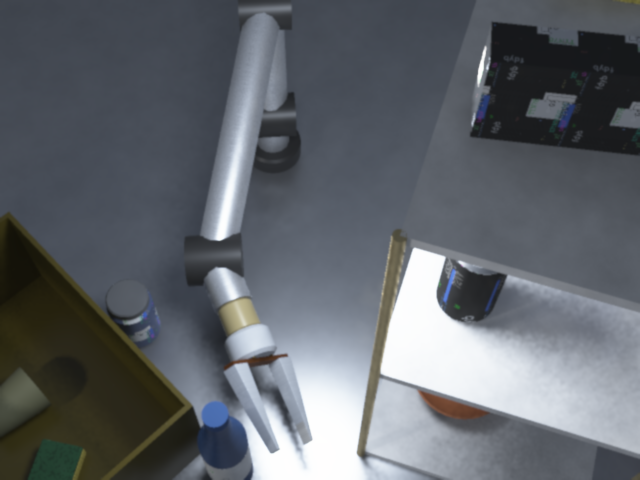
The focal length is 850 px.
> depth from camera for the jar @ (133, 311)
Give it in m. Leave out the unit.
1.15
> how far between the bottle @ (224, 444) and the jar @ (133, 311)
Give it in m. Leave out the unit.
0.25
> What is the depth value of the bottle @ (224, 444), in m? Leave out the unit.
0.99
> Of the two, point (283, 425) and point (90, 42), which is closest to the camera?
point (283, 425)
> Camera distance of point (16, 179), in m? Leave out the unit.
1.38
